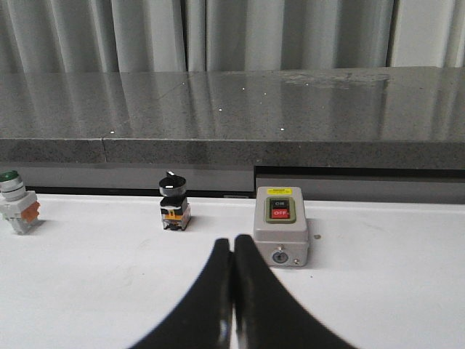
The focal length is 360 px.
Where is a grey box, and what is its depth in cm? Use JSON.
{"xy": [281, 227], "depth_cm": 37.9}
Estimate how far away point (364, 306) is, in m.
0.34
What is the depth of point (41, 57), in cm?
118.7
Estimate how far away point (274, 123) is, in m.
0.57
